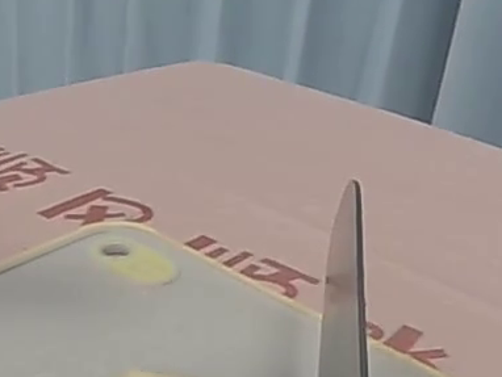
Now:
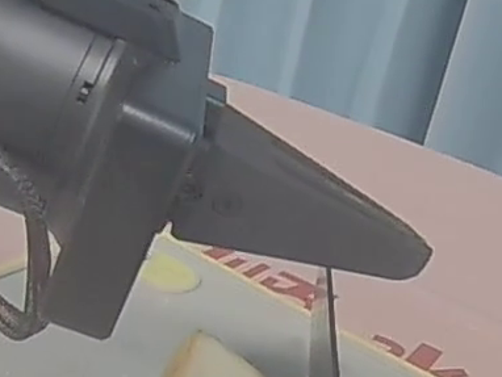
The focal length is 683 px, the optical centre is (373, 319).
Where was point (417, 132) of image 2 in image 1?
[422, 112]
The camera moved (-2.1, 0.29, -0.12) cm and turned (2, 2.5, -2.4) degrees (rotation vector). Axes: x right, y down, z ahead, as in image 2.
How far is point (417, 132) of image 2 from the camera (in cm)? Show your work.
Match in image 1: (422, 112)
Lens distortion: too large to triangulate
Depth ≈ 109.3 cm
